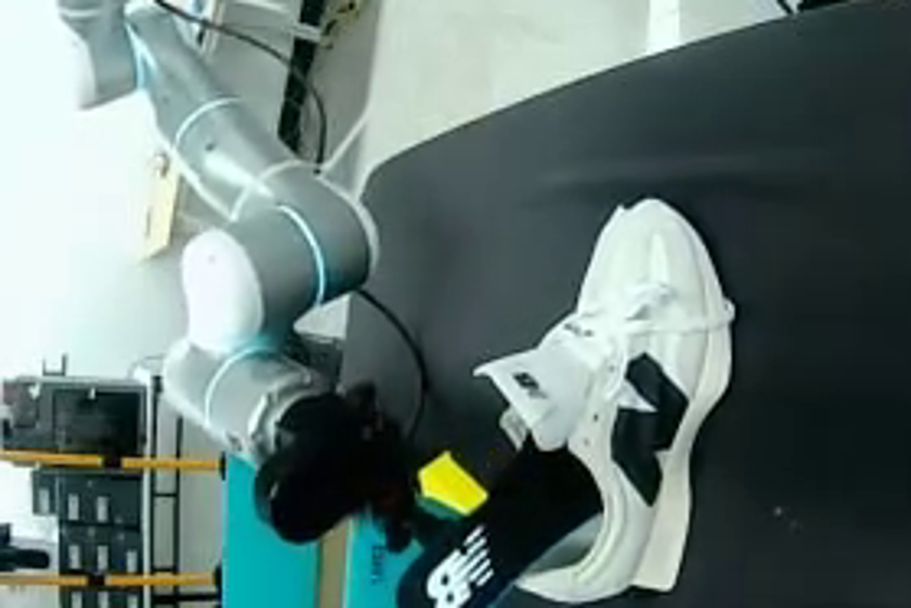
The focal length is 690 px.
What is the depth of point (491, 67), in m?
2.04
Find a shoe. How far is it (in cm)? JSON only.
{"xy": [622, 384], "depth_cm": 42.9}
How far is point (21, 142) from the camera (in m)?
2.65
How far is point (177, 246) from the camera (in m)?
3.14
